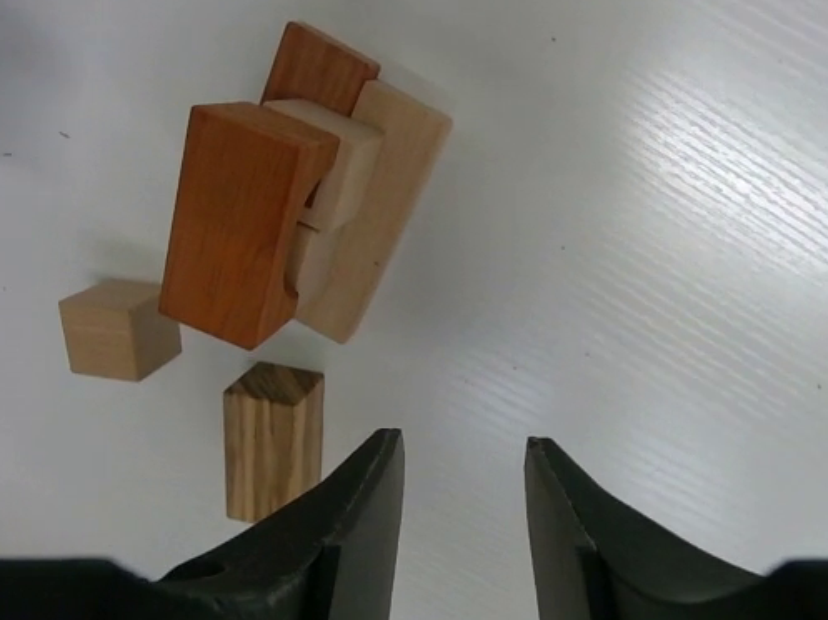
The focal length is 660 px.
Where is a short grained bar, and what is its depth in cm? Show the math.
Pixel: (272, 435)
Edge pixels: (224, 442), (322, 442)
Span in the image = 322 - 224 = 98 px
Actual span ≈ 3.9 cm
Depth = focal length × actual span / span in the image = 660 × 3.9 / 98 = 26.3 cm
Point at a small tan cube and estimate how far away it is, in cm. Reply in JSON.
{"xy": [120, 329], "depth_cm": 24.1}
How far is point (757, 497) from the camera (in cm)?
25.5
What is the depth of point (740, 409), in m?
0.243
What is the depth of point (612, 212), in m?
0.224
